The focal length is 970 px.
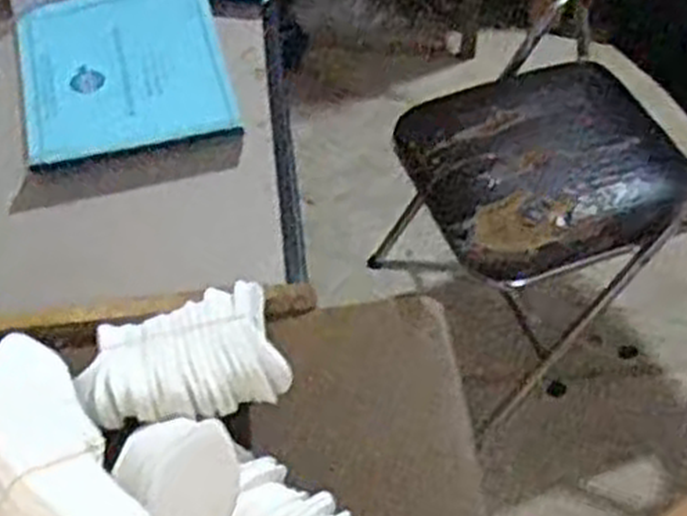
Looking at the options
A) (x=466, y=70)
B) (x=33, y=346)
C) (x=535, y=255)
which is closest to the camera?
(x=33, y=346)

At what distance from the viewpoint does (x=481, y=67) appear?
99.94 inches

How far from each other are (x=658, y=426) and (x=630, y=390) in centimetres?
8.3

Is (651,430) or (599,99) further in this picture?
(651,430)

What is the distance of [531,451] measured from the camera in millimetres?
1619

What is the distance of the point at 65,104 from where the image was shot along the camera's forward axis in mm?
1049

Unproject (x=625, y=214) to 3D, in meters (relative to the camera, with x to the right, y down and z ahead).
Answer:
(0.411, -0.064, 1.384)

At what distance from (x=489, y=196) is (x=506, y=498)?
47.2cm

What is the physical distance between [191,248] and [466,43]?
1649mm

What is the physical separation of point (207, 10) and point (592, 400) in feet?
3.255

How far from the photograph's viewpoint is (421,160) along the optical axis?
1557 mm

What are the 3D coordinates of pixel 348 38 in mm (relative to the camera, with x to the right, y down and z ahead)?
(14, -554, 2437)

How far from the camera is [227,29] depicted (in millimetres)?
1123

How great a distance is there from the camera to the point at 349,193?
192.9 cm

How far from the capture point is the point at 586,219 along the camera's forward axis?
4.538 feet

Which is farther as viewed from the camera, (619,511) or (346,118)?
(346,118)

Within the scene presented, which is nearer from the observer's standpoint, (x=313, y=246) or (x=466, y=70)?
(x=313, y=246)

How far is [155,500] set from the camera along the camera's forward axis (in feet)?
1.898

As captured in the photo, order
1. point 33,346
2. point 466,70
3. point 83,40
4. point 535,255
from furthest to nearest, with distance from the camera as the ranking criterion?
point 466,70 > point 535,255 > point 83,40 > point 33,346

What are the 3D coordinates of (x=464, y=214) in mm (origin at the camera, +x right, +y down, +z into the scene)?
(187, -67, 1477)

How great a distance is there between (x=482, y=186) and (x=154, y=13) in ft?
1.877

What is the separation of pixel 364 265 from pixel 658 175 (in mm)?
670

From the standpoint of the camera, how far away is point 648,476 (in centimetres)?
160.2
